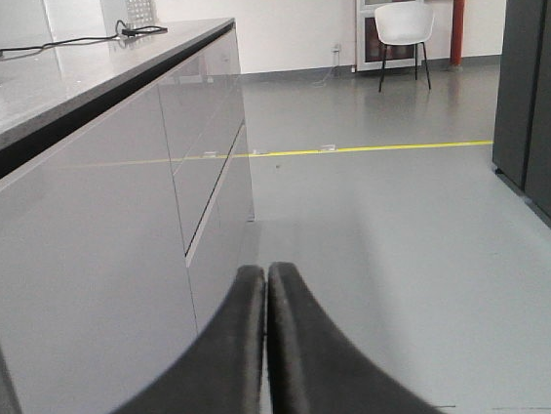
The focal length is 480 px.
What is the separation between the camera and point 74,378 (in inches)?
21.79

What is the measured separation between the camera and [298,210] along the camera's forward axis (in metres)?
2.34

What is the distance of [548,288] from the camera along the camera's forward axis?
1659 mm

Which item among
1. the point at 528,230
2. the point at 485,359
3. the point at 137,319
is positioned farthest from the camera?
the point at 528,230

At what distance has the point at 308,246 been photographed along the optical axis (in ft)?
6.61

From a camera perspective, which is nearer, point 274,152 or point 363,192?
point 363,192

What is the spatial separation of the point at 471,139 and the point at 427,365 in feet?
7.02

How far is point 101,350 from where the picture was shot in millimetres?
624

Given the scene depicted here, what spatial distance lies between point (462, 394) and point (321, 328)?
4.448 feet

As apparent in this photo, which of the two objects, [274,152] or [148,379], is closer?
[148,379]

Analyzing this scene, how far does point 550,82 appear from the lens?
194.3 centimetres

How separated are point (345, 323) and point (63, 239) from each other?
116.7 cm

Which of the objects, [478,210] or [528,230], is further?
[478,210]

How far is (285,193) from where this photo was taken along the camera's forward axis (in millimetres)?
2533

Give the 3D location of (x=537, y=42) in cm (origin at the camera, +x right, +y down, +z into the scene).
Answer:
(109.0, -68.5, 201.8)

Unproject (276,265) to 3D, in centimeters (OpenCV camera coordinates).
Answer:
(0.0, 1.5, 12.4)

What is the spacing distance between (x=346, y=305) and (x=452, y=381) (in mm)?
417

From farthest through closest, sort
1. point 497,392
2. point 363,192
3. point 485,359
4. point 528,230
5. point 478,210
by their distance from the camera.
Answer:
point 363,192 → point 478,210 → point 528,230 → point 485,359 → point 497,392

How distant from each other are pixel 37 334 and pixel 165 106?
54.2 cm

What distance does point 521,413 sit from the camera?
1.22 meters

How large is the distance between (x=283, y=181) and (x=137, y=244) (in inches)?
77.69

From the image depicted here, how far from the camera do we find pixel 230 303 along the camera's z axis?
9.7 cm

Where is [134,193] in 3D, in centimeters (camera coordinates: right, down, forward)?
(-22.0, -2.0, 74.5)
